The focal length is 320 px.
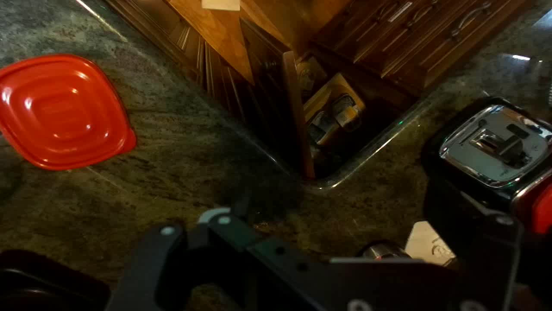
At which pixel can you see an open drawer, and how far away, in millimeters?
(328,104), 996 millimeters

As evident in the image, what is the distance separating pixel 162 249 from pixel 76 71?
422 millimetres

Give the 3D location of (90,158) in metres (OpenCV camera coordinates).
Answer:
(-0.281, 0.002, 0.475)

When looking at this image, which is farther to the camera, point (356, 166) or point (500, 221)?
point (356, 166)

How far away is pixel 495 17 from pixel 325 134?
0.53 m

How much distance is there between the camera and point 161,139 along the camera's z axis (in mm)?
492

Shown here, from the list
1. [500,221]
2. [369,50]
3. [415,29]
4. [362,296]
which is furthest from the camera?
[369,50]

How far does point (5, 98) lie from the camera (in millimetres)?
420

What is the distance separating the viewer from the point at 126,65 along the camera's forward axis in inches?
17.12

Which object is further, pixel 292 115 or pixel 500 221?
pixel 292 115

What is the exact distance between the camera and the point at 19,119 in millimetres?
436

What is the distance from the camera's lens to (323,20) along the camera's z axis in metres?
1.34

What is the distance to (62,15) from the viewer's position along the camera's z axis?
0.40 metres

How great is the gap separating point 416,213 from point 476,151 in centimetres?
21.5

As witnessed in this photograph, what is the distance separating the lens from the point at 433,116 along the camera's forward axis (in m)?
0.57

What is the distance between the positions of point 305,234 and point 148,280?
22.96 inches

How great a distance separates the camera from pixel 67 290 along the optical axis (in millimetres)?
530

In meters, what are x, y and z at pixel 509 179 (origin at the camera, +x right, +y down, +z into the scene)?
(0.336, 0.033, 0.459)
